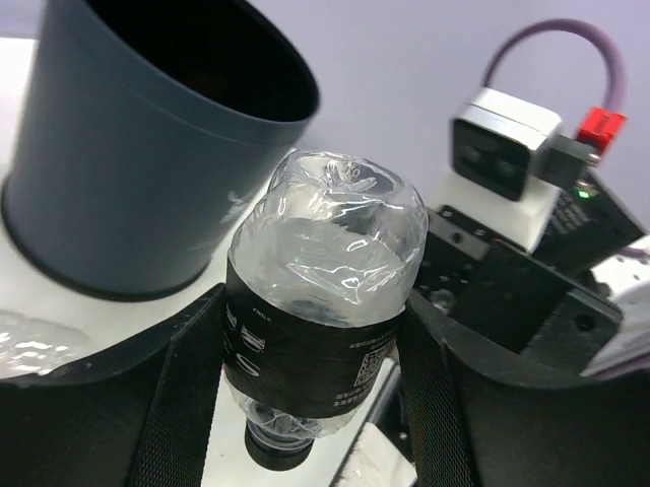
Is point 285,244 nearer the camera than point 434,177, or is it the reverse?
point 285,244
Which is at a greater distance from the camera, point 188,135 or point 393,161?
point 393,161
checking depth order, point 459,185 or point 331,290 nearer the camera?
point 331,290
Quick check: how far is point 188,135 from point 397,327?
around 0.219m
